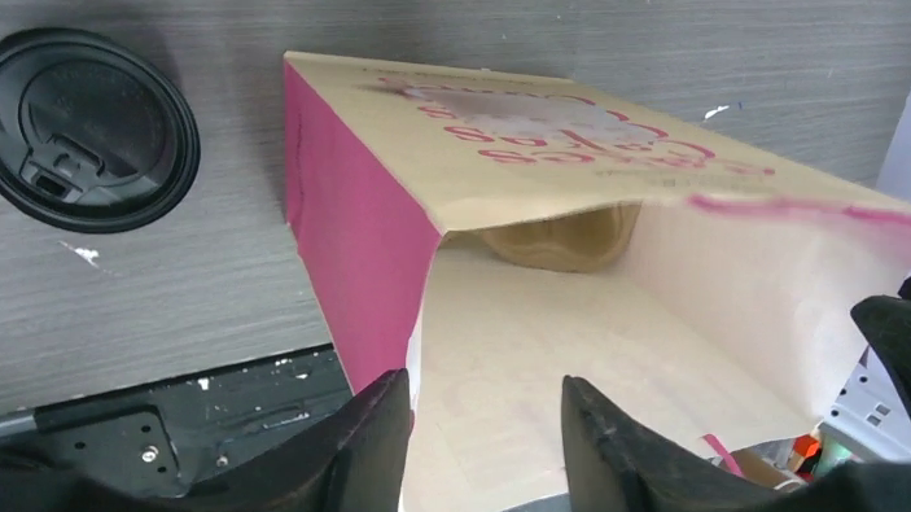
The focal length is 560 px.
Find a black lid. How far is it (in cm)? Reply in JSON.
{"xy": [78, 122], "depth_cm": 26.7}
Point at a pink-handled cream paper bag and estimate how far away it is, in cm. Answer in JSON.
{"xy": [692, 298], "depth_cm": 32.7}
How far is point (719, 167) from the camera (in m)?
0.22
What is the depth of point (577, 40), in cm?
41.3
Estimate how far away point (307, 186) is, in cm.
30.1
